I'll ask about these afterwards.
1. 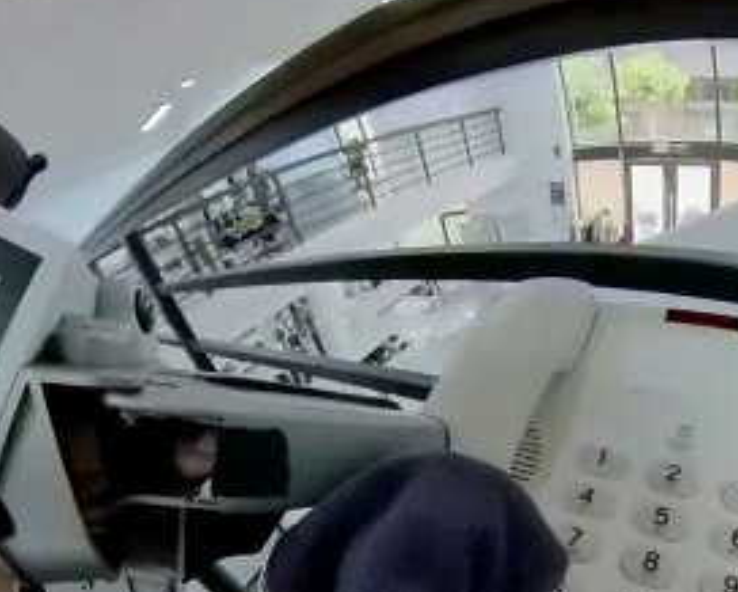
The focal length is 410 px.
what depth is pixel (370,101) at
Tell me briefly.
About 15.1 inches from the camera.
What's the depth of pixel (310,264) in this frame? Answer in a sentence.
Its depth is about 23.8 inches.
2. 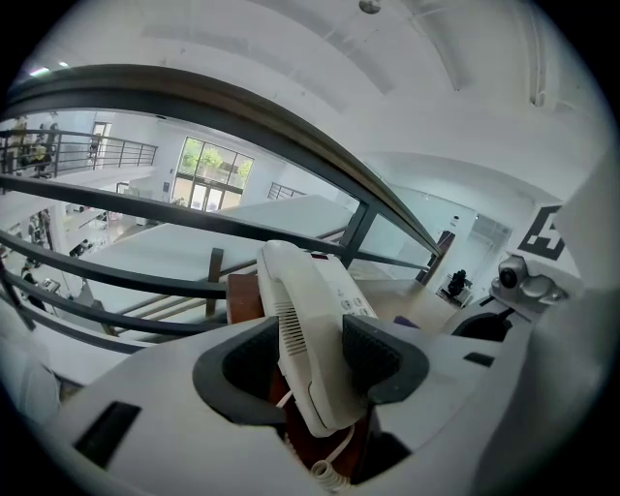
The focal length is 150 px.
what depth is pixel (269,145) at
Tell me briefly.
Somewhere near 8.4 inches.
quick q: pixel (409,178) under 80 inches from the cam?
no
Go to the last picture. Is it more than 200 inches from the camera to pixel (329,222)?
no
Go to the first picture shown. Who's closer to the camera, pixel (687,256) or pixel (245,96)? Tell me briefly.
Pixel (687,256), by the look of it.
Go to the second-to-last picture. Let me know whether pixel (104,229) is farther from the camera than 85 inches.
no
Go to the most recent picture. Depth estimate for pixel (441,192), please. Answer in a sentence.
I'd estimate 133.5 inches.
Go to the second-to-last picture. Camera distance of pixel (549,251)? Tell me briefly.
Around 14.0 inches.
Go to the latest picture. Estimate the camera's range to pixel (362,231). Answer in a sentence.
I'd say 18.8 inches.
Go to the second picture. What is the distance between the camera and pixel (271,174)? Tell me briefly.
Depth: 334.1 inches.
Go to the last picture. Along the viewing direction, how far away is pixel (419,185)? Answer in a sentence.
Its depth is about 152.3 inches.
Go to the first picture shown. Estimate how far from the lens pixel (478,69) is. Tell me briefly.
About 12.0 inches.
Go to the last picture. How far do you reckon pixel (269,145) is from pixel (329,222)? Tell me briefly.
approx 101.0 inches
